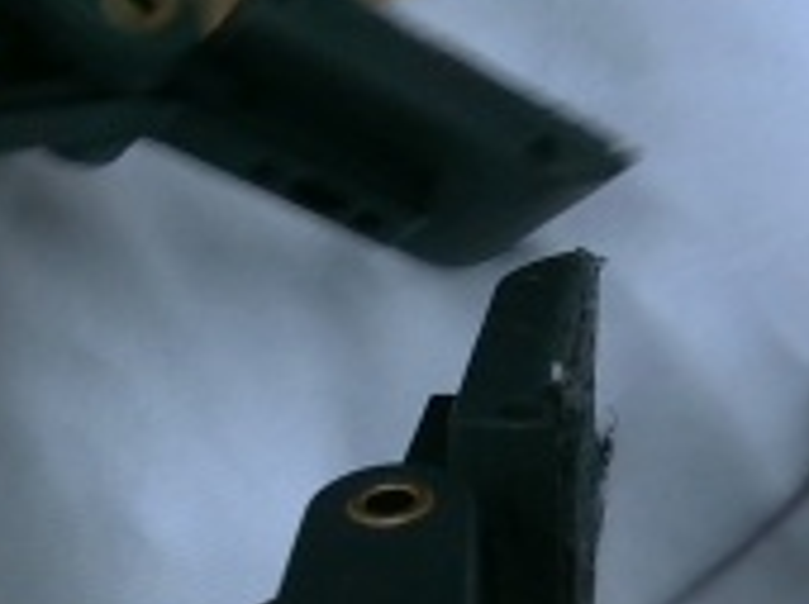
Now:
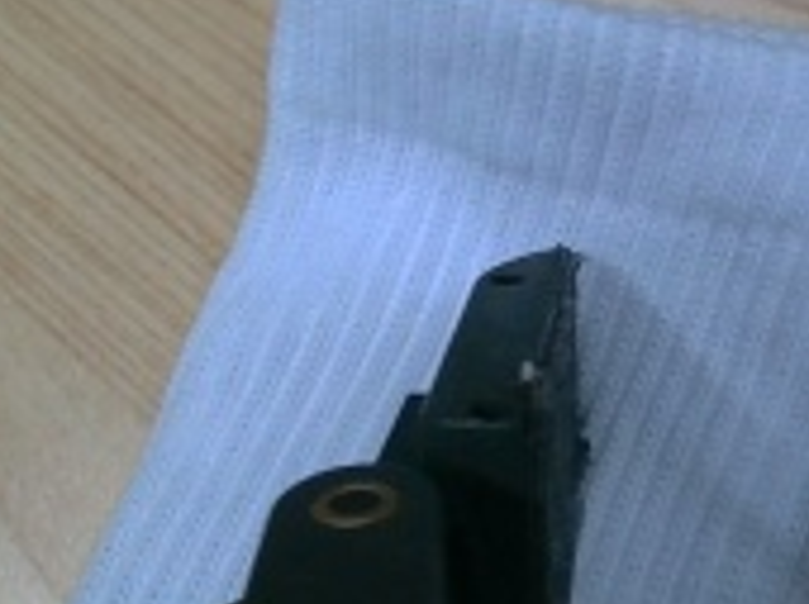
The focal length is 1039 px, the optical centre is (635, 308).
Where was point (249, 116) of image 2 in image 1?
out of view
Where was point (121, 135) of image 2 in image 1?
out of view
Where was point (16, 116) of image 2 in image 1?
out of view
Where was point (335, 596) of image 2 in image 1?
on the gripper
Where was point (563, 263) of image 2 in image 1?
on the gripper
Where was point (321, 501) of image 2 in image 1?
on the gripper
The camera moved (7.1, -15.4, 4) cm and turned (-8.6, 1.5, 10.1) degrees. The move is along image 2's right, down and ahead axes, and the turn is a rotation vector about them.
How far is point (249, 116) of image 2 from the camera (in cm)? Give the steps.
Match in image 1: out of view, so can't triangulate
Depth ~ 12.7 cm
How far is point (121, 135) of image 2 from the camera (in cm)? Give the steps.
Match in image 1: out of view, so can't triangulate
Depth ~ 12.8 cm
